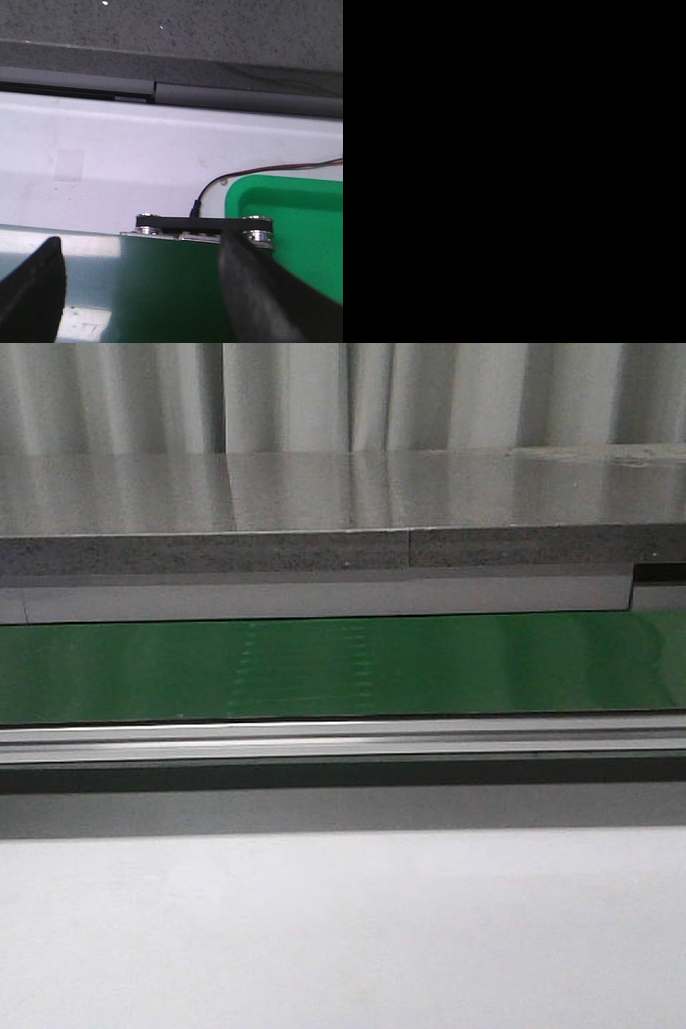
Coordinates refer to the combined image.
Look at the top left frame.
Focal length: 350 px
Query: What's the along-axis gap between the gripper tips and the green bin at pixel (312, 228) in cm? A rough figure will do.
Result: Approx. 22 cm.
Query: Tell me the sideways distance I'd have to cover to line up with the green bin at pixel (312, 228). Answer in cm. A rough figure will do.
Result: Close to 17 cm right.
